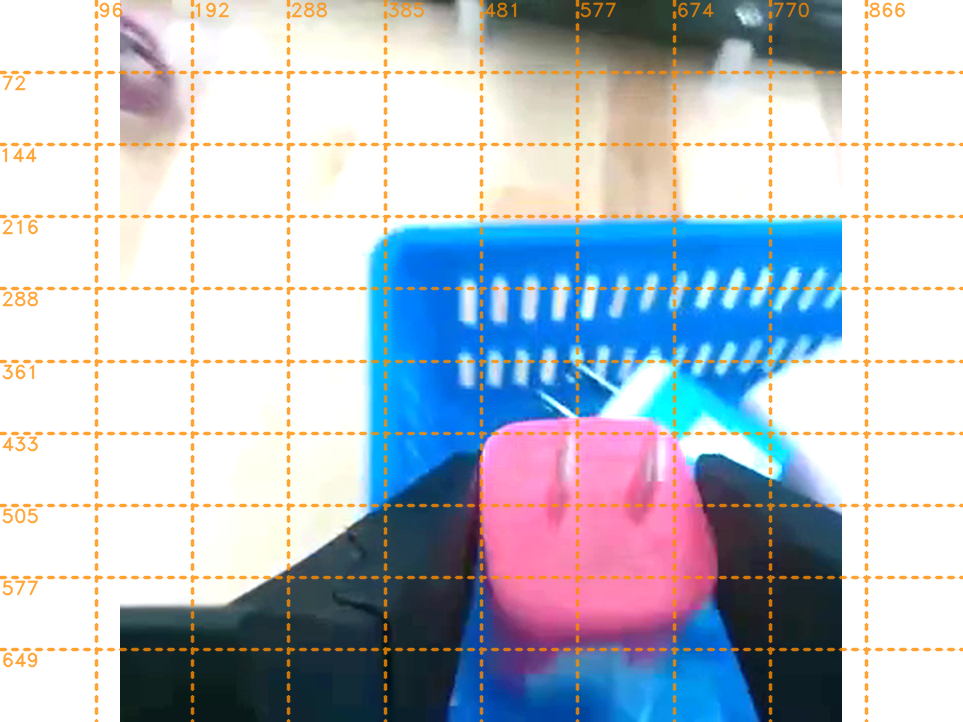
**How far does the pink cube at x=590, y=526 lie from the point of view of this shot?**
About 9.0 centimetres.

